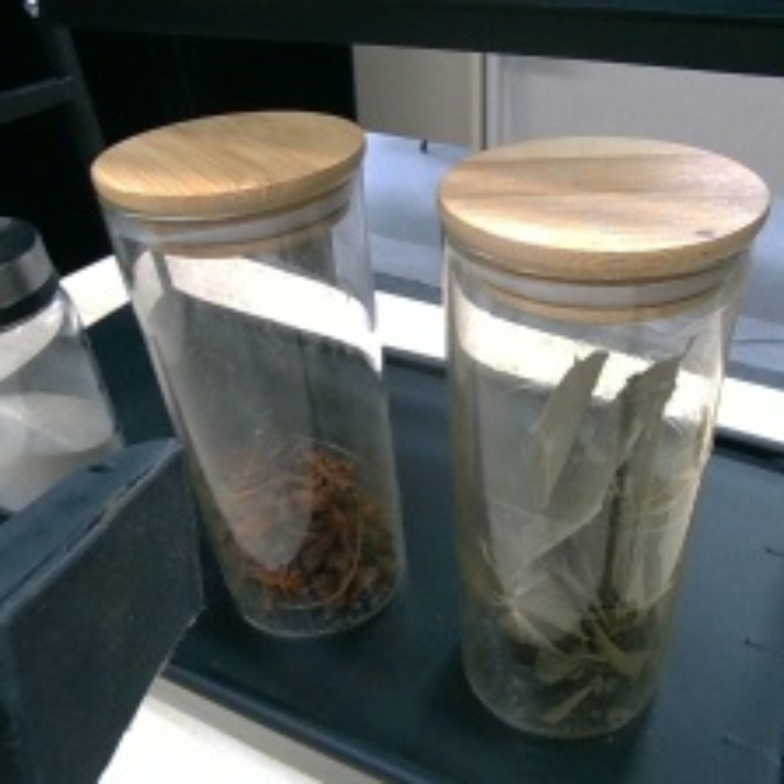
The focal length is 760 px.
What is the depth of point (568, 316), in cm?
14.4
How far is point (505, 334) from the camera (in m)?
0.152
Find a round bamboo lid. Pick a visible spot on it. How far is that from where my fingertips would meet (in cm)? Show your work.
Where the fingertips would meet: at (514, 464), depth ≈ 11.2 cm
Round bamboo lid: at (236, 166), depth ≈ 17.8 cm
Ahead = object depth − fingertip depth = 17.8 − 11.2 = 6.6 cm
Right of the fingertips ≈ -6.0 cm
Down from the fingertips ≈ -6.6 cm
Total distance = √(ahead² + right² + down²) = √(6.6² + (-6.0)² + (-6.6)²) = 11.1 cm
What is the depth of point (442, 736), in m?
0.231
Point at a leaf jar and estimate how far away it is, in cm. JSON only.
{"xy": [600, 225], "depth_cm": 13.9}
